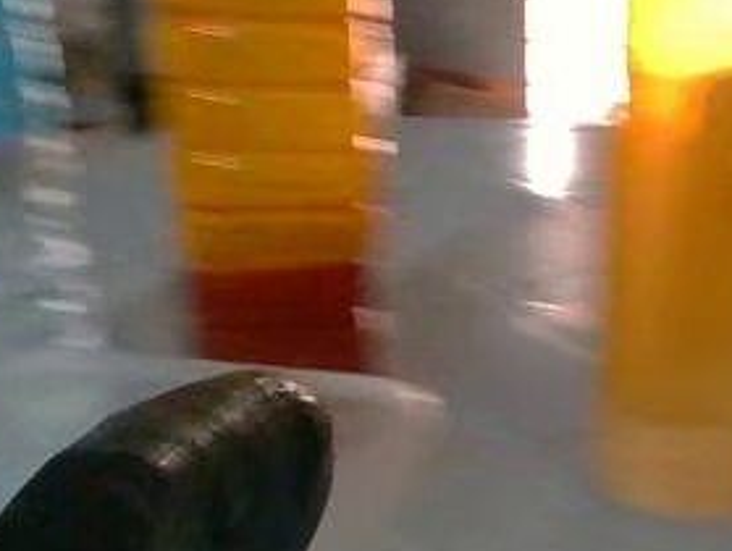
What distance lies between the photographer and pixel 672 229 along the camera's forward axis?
257 mm

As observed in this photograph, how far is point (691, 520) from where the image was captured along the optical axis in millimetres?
276

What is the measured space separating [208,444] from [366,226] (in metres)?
0.23

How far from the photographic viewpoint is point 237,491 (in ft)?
0.28

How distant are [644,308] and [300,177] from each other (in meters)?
0.10

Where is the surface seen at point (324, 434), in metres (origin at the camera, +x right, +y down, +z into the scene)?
(-0.004, 0.015, 0.104)

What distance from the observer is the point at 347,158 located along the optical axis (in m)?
0.30

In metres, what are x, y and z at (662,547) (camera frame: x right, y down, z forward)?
(0.078, 0.072, 0.266)

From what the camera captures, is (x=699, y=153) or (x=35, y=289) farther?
(x=35, y=289)

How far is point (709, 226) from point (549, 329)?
14.8 centimetres

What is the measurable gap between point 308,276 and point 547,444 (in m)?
0.09

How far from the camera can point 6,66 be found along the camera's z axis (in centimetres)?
29.6

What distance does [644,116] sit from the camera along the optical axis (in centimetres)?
25.5

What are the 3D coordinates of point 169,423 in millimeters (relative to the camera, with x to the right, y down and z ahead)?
(-15, 11, 84)

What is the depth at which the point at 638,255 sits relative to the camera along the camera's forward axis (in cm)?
26.6

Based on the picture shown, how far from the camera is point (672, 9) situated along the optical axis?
0.24 meters

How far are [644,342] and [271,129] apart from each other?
0.12m

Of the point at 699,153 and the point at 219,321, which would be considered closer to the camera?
the point at 699,153

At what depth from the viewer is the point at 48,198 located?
31.6 centimetres
